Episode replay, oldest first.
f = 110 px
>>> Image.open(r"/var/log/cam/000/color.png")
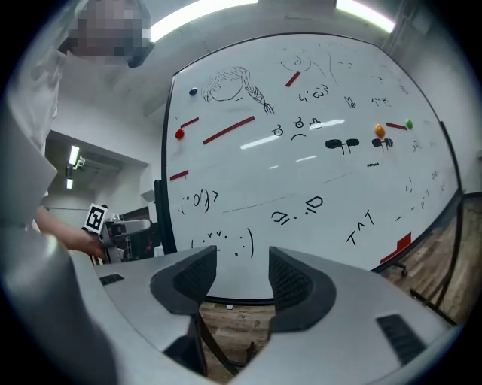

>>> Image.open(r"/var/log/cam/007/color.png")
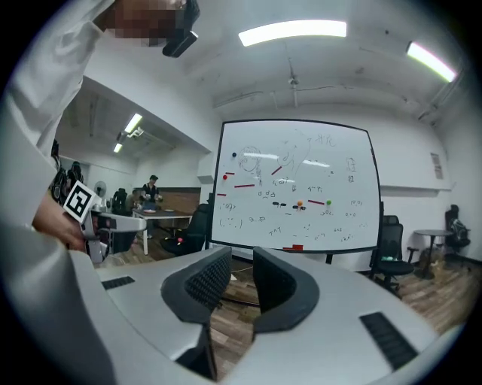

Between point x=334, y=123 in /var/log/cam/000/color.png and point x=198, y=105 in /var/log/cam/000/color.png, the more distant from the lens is point x=198, y=105 in /var/log/cam/000/color.png.
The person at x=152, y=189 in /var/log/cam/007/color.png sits 2.723 meters from the camera.
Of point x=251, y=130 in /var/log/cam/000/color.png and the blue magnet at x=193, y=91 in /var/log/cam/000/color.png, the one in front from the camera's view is point x=251, y=130 in /var/log/cam/000/color.png.
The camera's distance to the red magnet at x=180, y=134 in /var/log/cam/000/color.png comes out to 0.270 meters.
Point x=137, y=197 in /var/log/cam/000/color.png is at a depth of 2.145 meters.
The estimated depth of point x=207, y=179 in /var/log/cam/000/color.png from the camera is 0.237 meters.
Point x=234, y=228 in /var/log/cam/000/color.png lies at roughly 0.212 meters from the camera.
